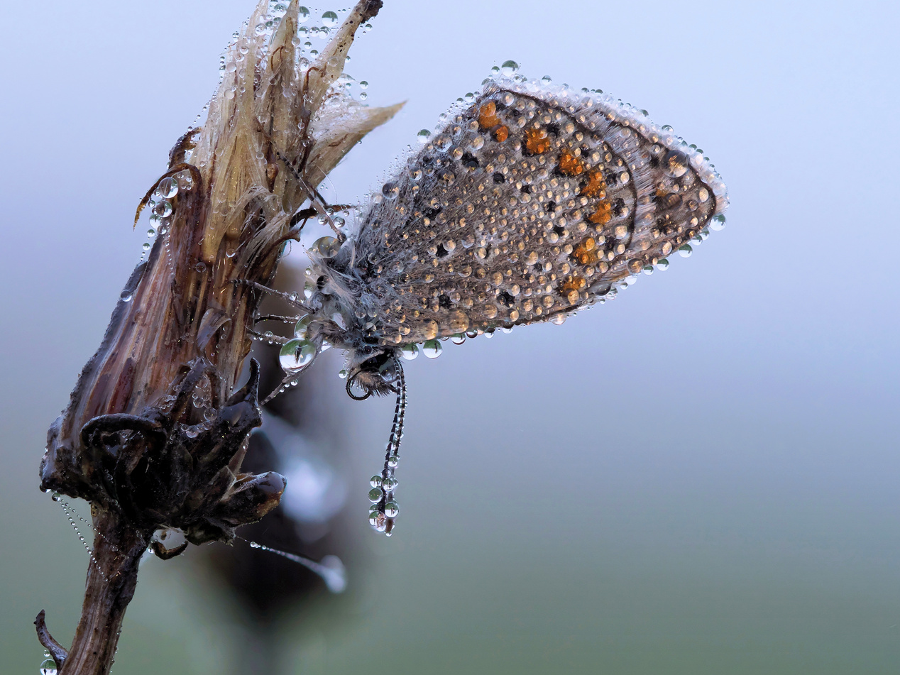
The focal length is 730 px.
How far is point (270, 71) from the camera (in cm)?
2.9
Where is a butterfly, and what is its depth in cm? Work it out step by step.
Location: (502, 233)
Endpoints: (284, 365), (669, 131)
Size in pixels = √((669 - 284)² + (365 - 131)²) = 451 px
Real size ≈ 1.8 cm
Depth = focal length × real size / size in pixels = 730 × 1.8 / 451 = 2.9 cm
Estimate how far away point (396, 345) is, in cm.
3.2
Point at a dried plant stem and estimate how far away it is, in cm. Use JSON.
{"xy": [196, 328], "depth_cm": 2.8}
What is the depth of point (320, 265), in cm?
3.2
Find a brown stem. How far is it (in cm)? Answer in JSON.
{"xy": [101, 607], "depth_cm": 2.6}
